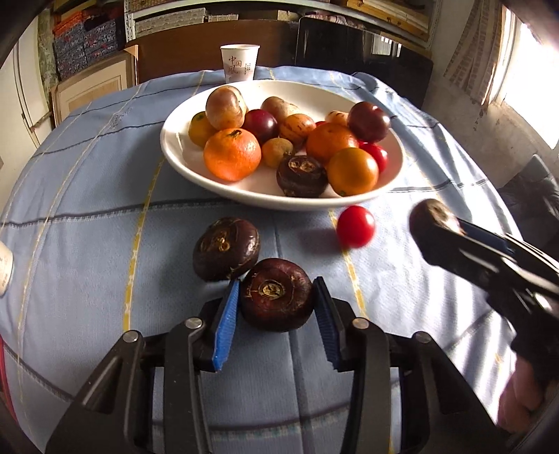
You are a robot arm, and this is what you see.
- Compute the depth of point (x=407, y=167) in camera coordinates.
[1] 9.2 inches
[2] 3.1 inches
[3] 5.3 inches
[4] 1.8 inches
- 1
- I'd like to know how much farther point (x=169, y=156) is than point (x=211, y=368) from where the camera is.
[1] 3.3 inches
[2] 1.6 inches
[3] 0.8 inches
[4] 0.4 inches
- 1
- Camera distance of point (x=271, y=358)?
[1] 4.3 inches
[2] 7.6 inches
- 1
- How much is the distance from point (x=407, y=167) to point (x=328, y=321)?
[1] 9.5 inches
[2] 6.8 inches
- 1
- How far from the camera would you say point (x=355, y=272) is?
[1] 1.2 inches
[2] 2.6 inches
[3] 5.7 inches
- 3
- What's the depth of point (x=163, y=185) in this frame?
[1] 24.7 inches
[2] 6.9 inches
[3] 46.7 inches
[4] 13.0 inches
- 2
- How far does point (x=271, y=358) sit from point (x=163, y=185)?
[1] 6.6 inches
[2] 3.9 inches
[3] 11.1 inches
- 1
